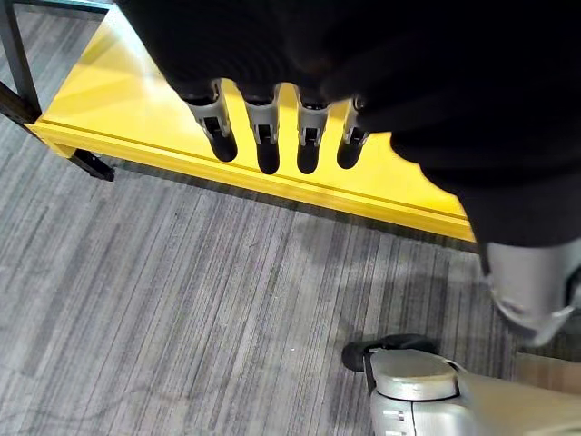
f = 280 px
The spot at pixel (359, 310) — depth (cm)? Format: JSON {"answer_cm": 57.3}
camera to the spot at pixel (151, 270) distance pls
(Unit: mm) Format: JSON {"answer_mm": 614}
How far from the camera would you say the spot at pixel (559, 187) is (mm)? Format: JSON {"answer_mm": 70}
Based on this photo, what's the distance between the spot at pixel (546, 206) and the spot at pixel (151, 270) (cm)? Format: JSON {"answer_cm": 66.4}
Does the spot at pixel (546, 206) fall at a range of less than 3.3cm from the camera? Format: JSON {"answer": false}
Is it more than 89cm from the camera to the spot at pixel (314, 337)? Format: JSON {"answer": false}
